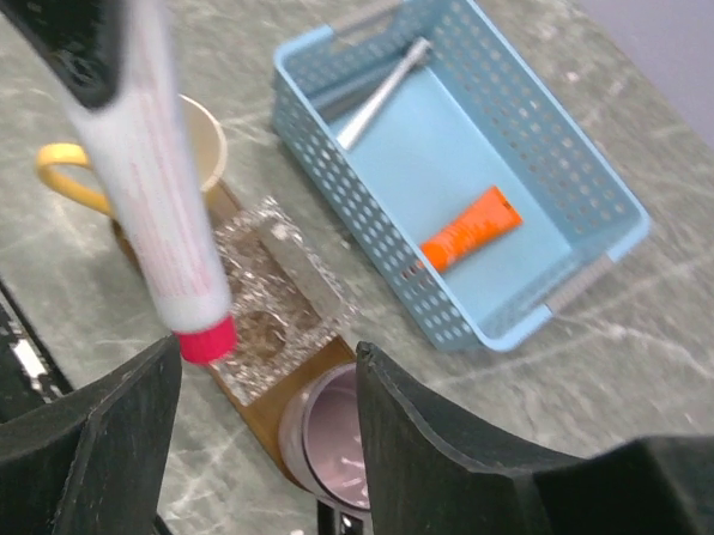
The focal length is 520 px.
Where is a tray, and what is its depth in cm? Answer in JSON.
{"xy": [471, 131], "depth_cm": 53.5}
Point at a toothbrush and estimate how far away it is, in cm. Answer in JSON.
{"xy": [415, 59], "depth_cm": 52.2}
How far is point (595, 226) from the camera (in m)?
0.483
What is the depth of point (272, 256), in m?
0.340
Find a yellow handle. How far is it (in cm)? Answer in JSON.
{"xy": [58, 154], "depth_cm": 31.5}
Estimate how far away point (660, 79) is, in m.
0.604
